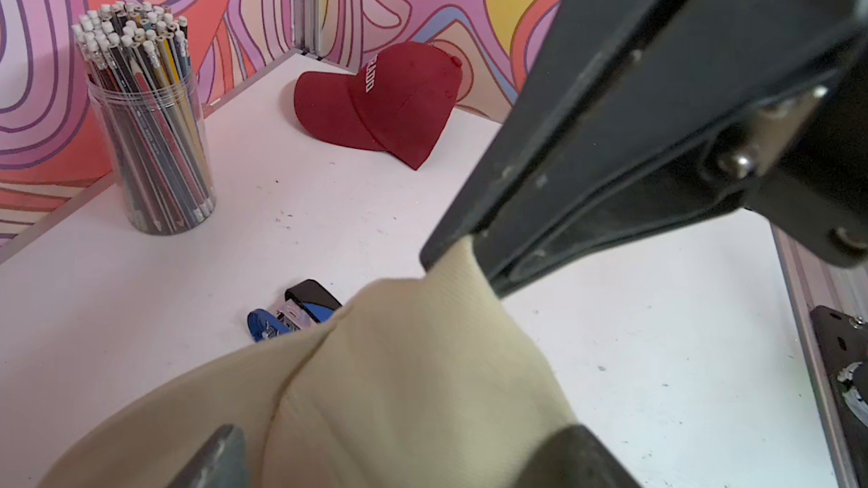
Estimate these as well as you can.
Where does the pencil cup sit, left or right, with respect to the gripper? left
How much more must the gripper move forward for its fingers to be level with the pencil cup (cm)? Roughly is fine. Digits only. 32
